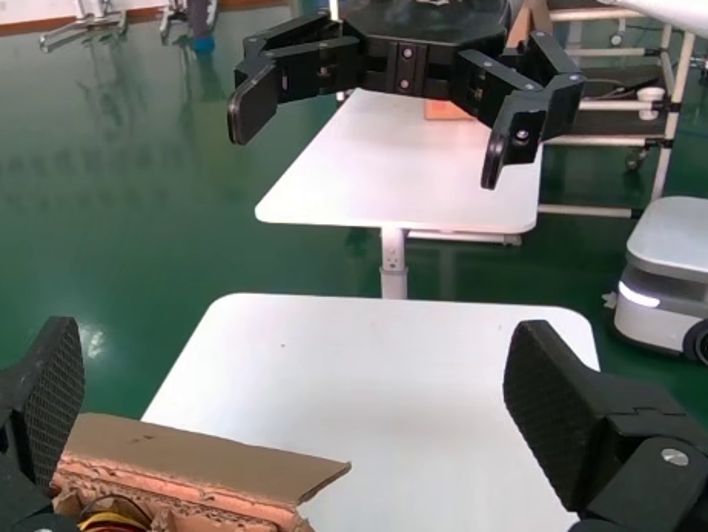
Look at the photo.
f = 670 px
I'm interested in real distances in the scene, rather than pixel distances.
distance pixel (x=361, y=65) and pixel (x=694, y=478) In the real scene, pixel (x=361, y=65) and pixel (x=694, y=478) are separated by 26.6 cm, point to point.
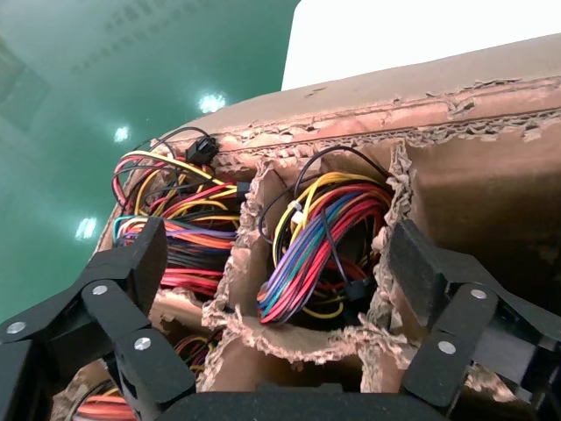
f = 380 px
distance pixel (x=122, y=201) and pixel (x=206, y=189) In the real scene, pixel (x=122, y=201) and pixel (x=206, y=189) are separated by 5.8 cm, point to point.
